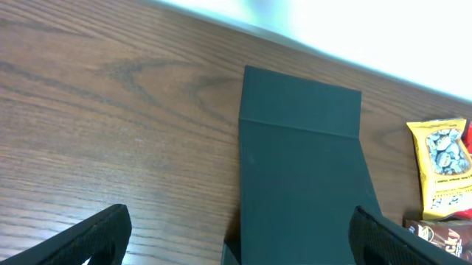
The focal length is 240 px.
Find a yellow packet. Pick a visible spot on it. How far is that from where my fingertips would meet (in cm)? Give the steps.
Where the fingertips would meet: at (235, 217), depth ≈ 9.5 cm
Yellow packet: at (443, 157), depth ≈ 39.1 cm
Ahead = object depth − fingertip depth = 39.1 − 9.5 = 29.6 cm
Right of the fingertips ≈ 34.1 cm
Down from the fingertips ≈ 0.6 cm
Total distance = √(ahead² + right² + down²) = √(29.6² + 34.1² + 0.6²) = 45.2 cm
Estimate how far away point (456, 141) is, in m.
0.398
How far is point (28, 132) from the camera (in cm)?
26.8
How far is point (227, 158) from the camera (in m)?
0.327
